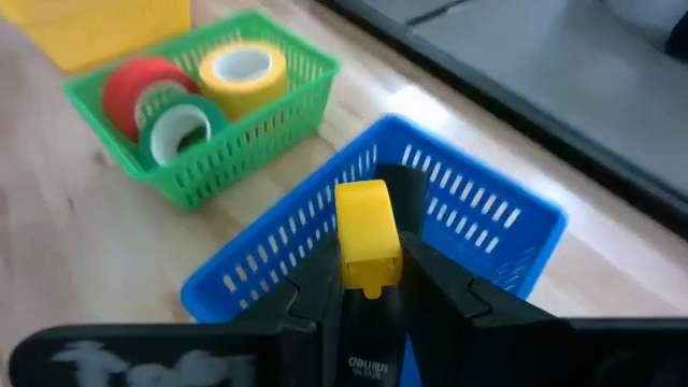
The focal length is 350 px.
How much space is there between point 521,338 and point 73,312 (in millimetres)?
233

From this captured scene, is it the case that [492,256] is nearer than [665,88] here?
Yes

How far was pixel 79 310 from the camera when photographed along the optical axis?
0.640 ft

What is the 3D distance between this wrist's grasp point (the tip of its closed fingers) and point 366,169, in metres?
0.101

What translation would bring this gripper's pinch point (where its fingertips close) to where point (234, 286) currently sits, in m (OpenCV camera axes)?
(-0.062, 0.027, 0.059)

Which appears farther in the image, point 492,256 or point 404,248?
point 492,256

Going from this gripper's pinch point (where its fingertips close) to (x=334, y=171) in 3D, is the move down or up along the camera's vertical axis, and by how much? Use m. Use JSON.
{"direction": "up", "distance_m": 0.029}

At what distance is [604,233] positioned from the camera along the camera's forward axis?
23.4cm

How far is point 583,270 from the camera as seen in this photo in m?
0.218

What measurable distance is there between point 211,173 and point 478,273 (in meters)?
0.175

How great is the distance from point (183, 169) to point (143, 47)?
0.751 feet

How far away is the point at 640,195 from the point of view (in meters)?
0.242

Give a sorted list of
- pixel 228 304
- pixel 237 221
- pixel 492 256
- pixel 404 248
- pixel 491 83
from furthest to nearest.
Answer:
1. pixel 491 83
2. pixel 237 221
3. pixel 492 256
4. pixel 228 304
5. pixel 404 248

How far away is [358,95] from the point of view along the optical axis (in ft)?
1.018

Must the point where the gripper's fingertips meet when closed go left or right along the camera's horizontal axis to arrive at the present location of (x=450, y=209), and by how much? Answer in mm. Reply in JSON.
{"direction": "right", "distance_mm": 54}

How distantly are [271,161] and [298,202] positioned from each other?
0.101 metres

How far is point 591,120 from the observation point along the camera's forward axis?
1547mm

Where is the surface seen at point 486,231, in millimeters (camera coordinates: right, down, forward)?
(83, 23, 201)

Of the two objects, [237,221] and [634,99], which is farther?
[634,99]

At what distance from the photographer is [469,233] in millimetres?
209

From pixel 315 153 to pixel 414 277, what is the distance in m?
0.187

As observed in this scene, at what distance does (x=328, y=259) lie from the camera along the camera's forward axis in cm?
8.6

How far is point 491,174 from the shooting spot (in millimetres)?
180

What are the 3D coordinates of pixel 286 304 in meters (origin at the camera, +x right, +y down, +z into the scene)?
(-0.010, 0.021, 0.064)

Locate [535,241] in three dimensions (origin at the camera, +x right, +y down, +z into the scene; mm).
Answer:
(98, 25, 176)

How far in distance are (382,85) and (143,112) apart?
0.640 ft

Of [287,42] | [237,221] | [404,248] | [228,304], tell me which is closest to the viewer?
[404,248]
